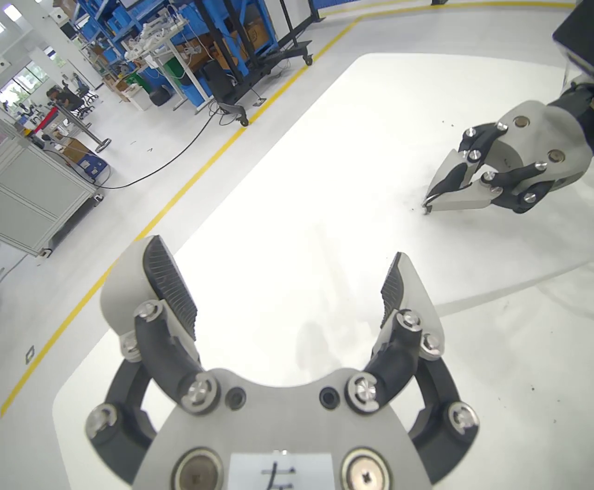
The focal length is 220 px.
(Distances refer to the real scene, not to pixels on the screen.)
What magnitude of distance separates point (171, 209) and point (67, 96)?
256.96 inches

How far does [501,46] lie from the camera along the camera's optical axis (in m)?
1.363

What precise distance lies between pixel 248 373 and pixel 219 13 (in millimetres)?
3021

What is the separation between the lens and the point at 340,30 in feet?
7.635

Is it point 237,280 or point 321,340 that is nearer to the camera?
point 321,340

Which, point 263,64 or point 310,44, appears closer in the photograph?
point 263,64

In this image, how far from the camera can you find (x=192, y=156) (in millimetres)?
2145

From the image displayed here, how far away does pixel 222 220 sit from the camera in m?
0.418

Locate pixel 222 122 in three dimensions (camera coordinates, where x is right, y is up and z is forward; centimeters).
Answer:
(-68.2, 126.7, 223.9)

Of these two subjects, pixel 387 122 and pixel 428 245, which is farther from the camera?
pixel 387 122

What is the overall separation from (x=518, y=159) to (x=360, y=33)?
2947 mm

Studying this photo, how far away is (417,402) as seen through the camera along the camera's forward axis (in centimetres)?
20.1

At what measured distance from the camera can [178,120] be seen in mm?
2784

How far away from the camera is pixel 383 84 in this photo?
44.6 cm

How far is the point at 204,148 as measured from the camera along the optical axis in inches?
83.56

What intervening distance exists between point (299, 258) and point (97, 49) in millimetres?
7383

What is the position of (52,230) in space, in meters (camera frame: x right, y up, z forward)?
(-2.687, 0.176, 2.338)
